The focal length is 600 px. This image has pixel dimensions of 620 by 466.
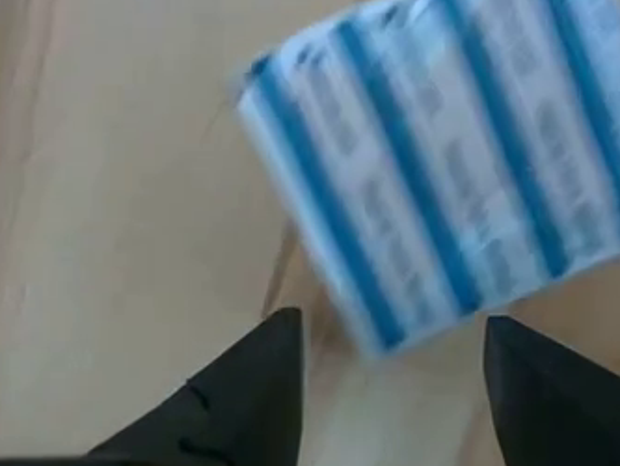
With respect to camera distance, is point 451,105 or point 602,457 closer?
point 602,457

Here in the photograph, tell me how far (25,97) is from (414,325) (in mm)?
81

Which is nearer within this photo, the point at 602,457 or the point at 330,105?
the point at 602,457

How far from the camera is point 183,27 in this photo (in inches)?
4.10

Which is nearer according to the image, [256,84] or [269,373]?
[269,373]

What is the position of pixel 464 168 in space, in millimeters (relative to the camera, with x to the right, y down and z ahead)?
(28, -12, 107)

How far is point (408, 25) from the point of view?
0.336ft

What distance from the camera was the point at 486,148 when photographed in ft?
0.349

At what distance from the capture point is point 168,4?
103 millimetres

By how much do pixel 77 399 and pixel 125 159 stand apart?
4.9 centimetres

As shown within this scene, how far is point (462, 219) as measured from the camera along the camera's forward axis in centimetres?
10.9

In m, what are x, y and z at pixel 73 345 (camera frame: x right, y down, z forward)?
(-0.045, 0.022, 0.118)

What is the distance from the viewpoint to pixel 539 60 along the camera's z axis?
0.337 ft

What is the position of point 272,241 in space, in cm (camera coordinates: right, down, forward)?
(-0.7, 0.2, 11.2)

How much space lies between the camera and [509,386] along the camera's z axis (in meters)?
0.092

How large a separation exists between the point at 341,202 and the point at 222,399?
0.155 feet

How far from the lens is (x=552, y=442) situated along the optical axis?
78 mm

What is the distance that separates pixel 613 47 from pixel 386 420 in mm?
81

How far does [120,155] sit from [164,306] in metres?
0.029

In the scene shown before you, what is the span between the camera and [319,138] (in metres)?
0.107
